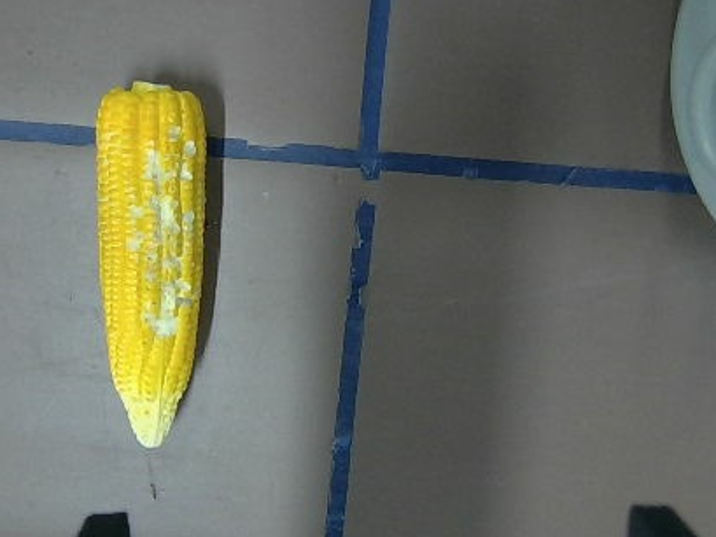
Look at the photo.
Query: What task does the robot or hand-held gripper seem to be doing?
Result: Possibly picking up the toy corn
Query: At what distance from the camera does the corn @ (153,263) appear?
Result: 14.7 inches
Query: How far does the point at (39,476) lie from the point of view of this shot?
Result: 17.6 inches
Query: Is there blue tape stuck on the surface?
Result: Yes, in crossing strips
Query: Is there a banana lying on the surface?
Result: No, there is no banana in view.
